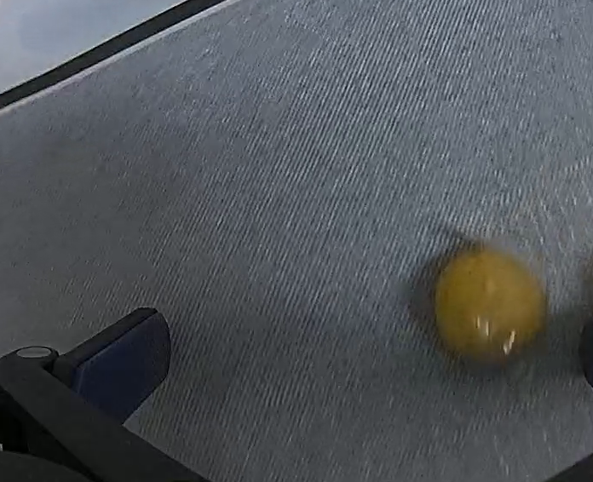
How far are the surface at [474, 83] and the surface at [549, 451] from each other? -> Straight line: 95 mm.
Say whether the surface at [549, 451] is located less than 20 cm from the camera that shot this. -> yes
